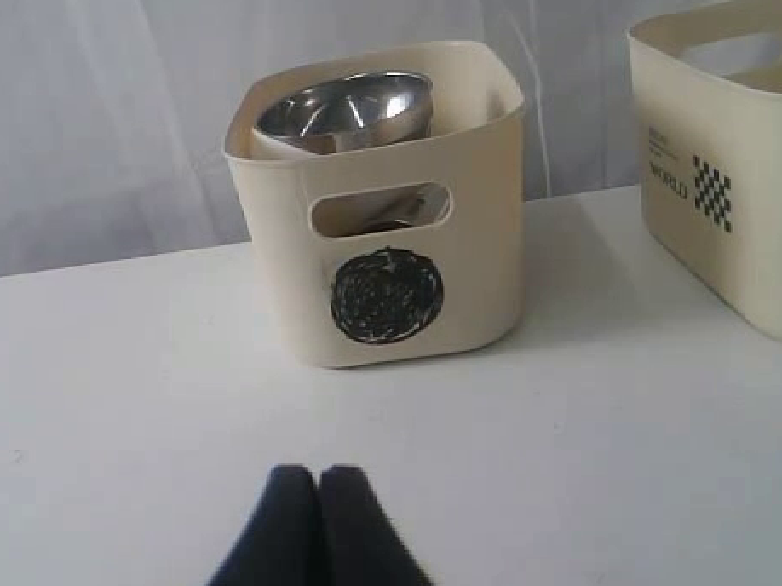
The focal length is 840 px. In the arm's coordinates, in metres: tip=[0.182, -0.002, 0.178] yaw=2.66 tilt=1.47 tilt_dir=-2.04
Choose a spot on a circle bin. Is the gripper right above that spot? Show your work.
Circle bin: at (373, 297)
Going straight down, the gripper lands: below the picture
Offset right in the picture ≈ 0.021 m
Offset up in the picture ≈ 0.346 m
Picture right, in the arm's axes = (cos(yaw), sin(yaw)) = (cos(2.66), sin(2.66)) = (-0.886, 0.463)
Picture up, in the arm's axes = (-sin(yaw), cos(yaw)) = (-0.463, -0.886)
Move = offset right × picture right + offset up × picture up = 0.021 × (-0.886, 0.463) + 0.346 × (-0.463, -0.886) = (-0.179, -0.297) m
Goal = tip + move = (0.182, -0.002) + (-0.179, -0.297) = (0.003, -0.299) m
Distance to move = √((-0.179)² + (-0.297)²) = 0.347 m
Lined up (within 0.02 m)? 0.347 ≥ 0.02, so no
